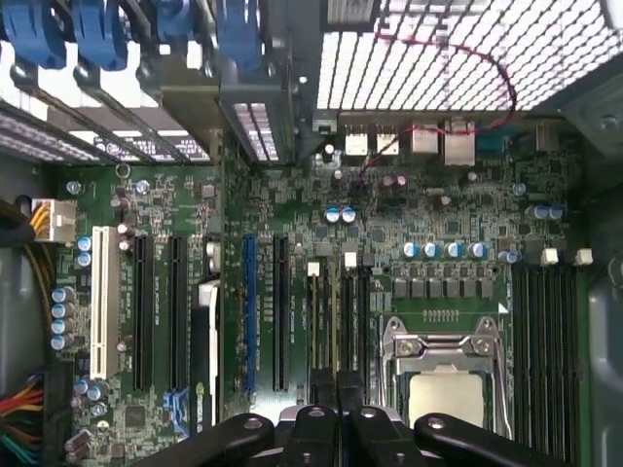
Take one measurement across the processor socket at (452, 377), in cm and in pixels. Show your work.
Actual size ~ 7.4 cm
Edges: (381, 376), (505, 378)
Apparent size = sqrt((505 - 381)**2 + (378 - 376)**2) = 124 px
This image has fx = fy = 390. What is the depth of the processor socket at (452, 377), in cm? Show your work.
Distance from the camera = focal length * actual size / apparent size = 390 * 7.4 / 124 = 23.3 cm
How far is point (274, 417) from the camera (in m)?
0.226
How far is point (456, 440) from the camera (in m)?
0.096
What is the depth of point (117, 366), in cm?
22.4
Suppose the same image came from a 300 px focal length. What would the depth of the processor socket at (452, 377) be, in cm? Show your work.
Distance from the camera = focal length * actual size / apparent size = 300 * 7.4 / 124 = 17.9 cm
